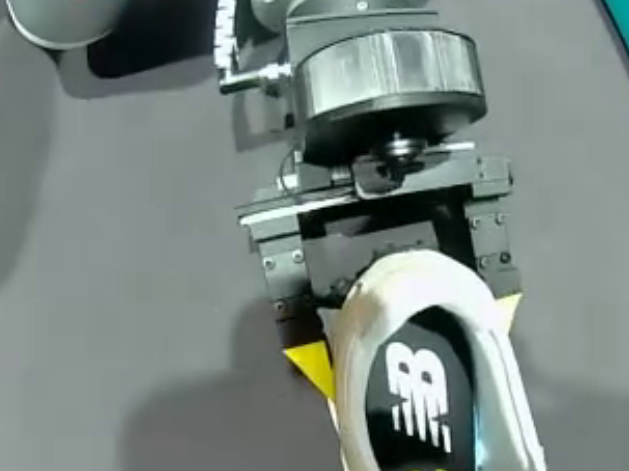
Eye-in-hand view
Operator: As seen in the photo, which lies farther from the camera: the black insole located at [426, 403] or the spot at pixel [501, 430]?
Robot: The black insole located at [426, 403] is farther.
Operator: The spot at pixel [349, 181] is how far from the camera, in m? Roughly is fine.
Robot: 0.20 metres or so.
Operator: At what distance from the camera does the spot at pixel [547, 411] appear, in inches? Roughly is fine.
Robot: It's about 9 inches away.
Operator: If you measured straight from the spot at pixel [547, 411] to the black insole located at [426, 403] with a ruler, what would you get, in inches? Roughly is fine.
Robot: Roughly 4 inches in a straight line.
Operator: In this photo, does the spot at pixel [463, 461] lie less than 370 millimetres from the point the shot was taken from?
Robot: Yes.
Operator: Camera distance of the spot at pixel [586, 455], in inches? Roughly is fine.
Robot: Looks like 9 inches.
